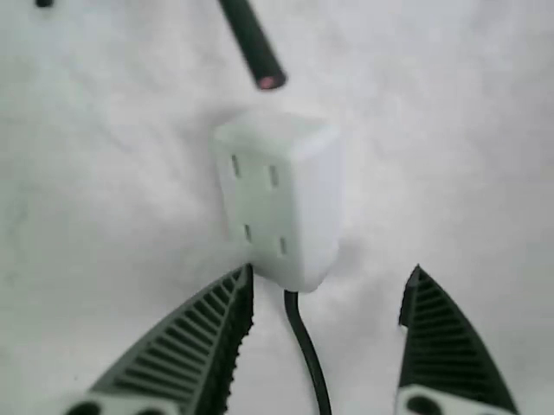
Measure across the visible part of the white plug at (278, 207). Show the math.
Actual size ≈ 5.4 cm
Edges: (278, 112), (278, 284)
Size in the image = 284 - 112 = 172 px
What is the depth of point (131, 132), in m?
0.120
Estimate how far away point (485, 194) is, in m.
0.127
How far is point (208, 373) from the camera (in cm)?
8.3
